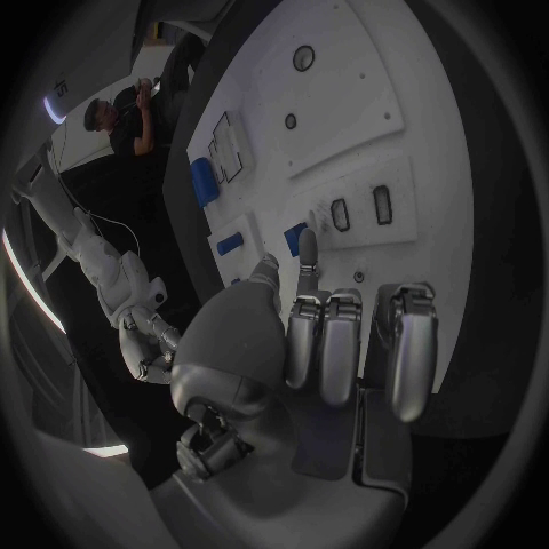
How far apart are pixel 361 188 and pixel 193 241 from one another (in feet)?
1.47

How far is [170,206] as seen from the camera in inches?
18.70

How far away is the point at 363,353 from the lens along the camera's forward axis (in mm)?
168

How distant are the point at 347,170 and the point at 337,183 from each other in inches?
0.53

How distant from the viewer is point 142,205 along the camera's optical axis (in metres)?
1.04

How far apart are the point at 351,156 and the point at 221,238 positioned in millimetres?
228

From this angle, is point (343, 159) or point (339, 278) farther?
point (339, 278)

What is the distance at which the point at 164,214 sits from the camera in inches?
45.10

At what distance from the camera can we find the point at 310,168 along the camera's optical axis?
134 mm

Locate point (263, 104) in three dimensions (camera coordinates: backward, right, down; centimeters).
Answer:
(-12.3, -1.4, -14.1)

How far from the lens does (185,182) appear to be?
0.33 metres

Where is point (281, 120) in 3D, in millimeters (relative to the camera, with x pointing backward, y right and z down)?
(-123, 4, -120)

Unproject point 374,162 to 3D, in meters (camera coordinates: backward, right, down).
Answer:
(-0.096, 0.077, -0.071)

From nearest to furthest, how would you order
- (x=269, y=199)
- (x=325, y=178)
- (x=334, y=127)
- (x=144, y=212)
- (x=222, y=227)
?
(x=334, y=127)
(x=325, y=178)
(x=269, y=199)
(x=222, y=227)
(x=144, y=212)

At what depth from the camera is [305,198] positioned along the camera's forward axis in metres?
0.14

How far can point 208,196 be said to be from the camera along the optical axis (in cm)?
22.8

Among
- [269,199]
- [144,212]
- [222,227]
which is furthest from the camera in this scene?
[144,212]

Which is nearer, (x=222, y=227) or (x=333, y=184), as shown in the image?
(x=333, y=184)

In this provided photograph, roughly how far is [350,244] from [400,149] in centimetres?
7.8

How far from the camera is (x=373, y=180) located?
0.10m

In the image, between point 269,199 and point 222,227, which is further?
point 222,227

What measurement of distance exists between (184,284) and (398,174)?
1.52 metres

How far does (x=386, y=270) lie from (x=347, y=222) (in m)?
0.05
